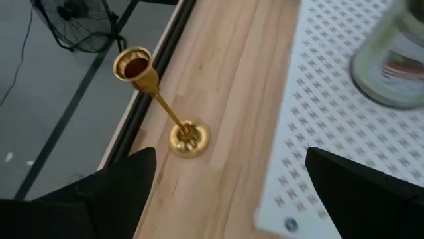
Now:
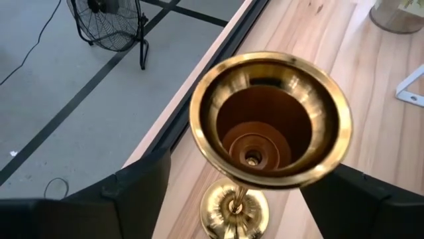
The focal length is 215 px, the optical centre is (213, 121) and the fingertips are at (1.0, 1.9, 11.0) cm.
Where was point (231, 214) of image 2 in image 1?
[184, 135]
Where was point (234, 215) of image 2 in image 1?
[185, 135]
